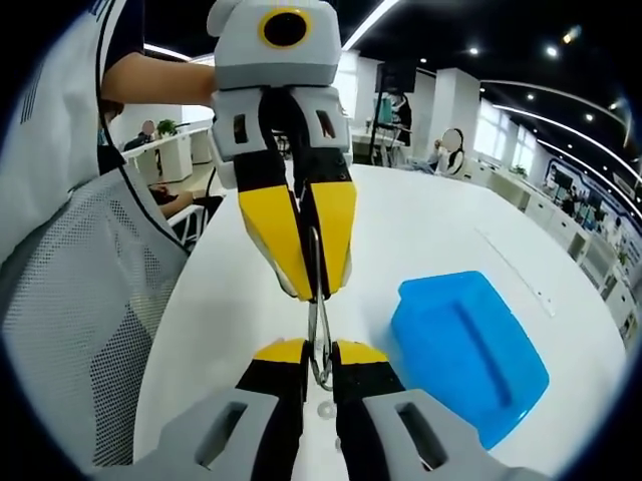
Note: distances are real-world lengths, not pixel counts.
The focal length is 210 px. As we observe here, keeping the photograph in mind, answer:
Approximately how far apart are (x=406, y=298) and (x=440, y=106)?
4.779 meters

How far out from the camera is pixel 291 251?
8.0 cm

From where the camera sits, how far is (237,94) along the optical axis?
0.095m

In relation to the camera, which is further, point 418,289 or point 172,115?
point 172,115

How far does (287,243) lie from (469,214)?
59.7cm

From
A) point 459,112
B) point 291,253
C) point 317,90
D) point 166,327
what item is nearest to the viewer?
point 291,253

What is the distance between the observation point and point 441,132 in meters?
3.359

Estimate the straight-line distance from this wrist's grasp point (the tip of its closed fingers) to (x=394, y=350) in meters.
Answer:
0.090

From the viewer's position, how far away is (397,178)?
66.3cm

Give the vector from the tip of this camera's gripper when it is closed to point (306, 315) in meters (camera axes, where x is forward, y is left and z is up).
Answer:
(0.080, 0.021, -0.009)

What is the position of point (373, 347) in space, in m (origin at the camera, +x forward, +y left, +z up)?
(0.180, -0.047, -0.096)

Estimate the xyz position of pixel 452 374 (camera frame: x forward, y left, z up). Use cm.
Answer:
(14.8, -12.4, -12.4)

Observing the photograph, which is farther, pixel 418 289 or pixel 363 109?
pixel 363 109

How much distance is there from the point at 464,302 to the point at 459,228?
0.258 metres

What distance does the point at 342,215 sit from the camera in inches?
3.48

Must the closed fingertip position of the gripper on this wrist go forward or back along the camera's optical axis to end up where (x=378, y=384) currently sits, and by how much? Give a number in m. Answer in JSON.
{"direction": "back", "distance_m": 0.062}

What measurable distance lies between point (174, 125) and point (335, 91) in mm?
4153

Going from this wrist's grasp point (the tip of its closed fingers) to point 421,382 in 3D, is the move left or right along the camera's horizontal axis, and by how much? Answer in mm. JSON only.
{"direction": "right", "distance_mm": 78}

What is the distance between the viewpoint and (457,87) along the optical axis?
103.73 inches

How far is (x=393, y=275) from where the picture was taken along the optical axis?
267mm

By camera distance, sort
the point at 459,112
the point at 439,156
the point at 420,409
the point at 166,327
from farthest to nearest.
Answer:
the point at 459,112 → the point at 439,156 → the point at 166,327 → the point at 420,409

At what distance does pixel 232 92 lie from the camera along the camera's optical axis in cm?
9.4

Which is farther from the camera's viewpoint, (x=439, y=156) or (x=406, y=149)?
(x=406, y=149)

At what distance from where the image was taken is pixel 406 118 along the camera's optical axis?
81.18 inches

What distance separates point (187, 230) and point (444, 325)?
0.863m

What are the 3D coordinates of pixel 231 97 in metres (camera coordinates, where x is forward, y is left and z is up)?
(0.094, 0.054, 0.087)

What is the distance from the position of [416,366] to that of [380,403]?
125mm
